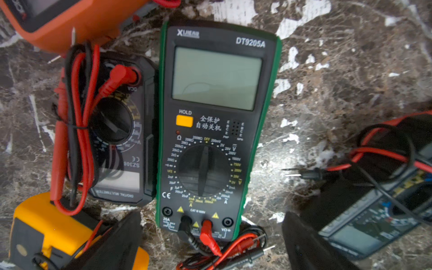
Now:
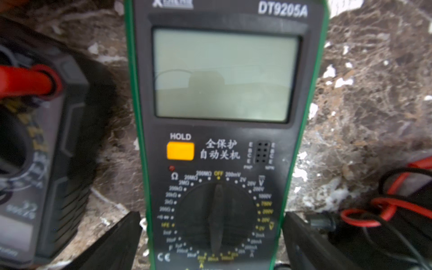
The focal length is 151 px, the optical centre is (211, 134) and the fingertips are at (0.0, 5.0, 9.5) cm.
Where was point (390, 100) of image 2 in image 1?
[360, 77]
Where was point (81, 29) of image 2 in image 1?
[141, 41]
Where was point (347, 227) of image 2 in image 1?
[333, 178]
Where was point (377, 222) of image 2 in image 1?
[348, 164]
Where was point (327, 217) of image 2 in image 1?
[316, 171]
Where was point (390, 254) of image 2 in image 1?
[356, 184]
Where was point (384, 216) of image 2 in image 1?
[354, 159]
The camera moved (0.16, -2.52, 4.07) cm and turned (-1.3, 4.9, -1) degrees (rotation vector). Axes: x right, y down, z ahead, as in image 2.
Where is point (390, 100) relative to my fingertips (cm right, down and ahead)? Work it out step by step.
Same point in image 1: (360, 77)
Lens distortion: small
Corrected for the turn = (360, 77) rotated by (1.3, -4.9, 1) degrees = (338, 80)
Disparity in x = 338 - 390 = -52 px
Pixels from centre = 338 - 211 = 127 px
Depth = (focal length * move right - pixels from centre * move ahead) / disparity = (151 * 0.16 - 127 * 4.07) / (-52) = (24.16 - 516.89) / (-52) = -492.73 / (-52) = 9.5 cm
Right of the camera = (x - centre x) * depth / focal length = (390 - 211) * 9.5 / 151 = 11.3 cm
Down from the camera = (y - centre y) * depth / focal length = (100 - 134) * 9.5 / 151 = -2.1 cm
Offset = (right, down, depth) - fingertips = (11.3, -2.1, 9.5) - (0.0, 5.0, 9.5) = (11.3, -7.1, 0.0) cm
Would closing now pinch that exact spot? no
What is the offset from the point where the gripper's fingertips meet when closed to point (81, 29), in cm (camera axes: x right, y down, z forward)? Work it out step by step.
Same point in image 1: (141, 41)
Lens distortion: small
Corrected for the turn = (141, 41) rotated by (1.3, -4.9, 1) degrees = (125, 30)
Disparity in x = 125 - 81 = 44 px
Pixels from centre = 125 - 211 = -86 px
Depth = (focal length * move right - pixels from centre * move ahead) / disparity = (151 * 0.16 - (-86) * 4.07) / 44 = (24.16 - (-350.02)) / 44 = 374.18 / 44 = 8.5 cm
Right of the camera ~ -7.3 cm
Down from the camera ~ -5.6 cm
Offset = (right, down, depth) - fingertips = (-7.3, -5.6, 8.5) - (0.0, 5.0, 9.5) = (-7.3, -10.6, -1.0) cm
Would closing now pinch that exact spot? no
